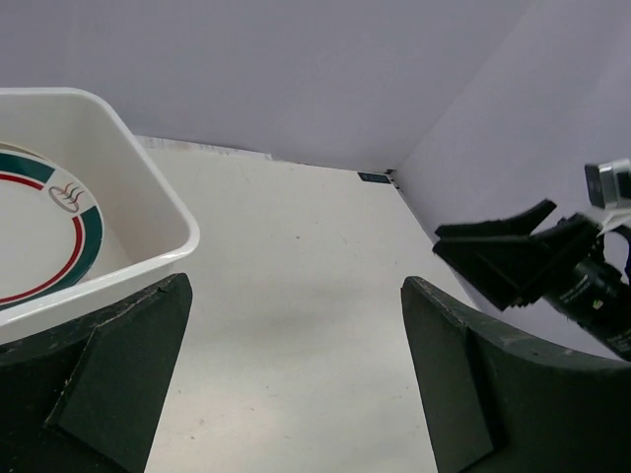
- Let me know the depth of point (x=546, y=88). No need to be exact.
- Point (x=546, y=88) has a depth from the camera of 0.79 meters.
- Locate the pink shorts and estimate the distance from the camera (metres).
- I can't find the pink shorts in this picture.
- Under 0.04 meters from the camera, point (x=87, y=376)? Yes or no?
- no
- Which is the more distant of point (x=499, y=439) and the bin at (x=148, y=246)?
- Comparing the bin at (x=148, y=246) and point (x=499, y=439), the more distant object is the bin at (x=148, y=246).
